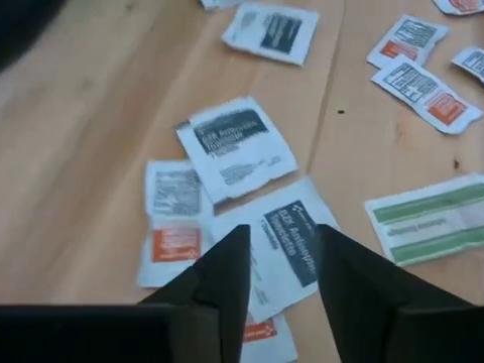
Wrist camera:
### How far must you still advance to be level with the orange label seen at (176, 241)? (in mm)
37

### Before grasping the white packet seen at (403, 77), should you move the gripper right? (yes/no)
Yes.

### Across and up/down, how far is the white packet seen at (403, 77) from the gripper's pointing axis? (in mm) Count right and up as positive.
83, 49

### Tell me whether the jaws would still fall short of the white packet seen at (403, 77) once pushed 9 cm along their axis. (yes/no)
Yes.

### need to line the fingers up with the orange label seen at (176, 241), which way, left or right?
left

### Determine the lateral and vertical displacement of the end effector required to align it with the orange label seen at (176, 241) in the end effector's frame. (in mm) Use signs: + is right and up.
-46, -21

